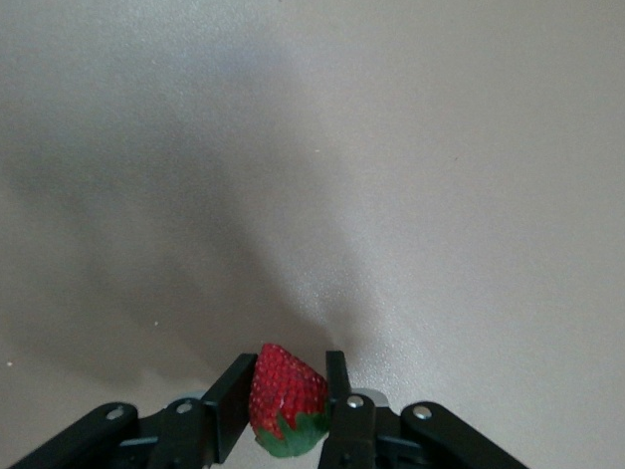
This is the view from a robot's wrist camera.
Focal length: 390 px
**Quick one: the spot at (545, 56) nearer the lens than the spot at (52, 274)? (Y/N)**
N

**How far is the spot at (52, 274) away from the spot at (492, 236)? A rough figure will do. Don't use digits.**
seven inches

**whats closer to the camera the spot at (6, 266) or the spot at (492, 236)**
the spot at (6, 266)

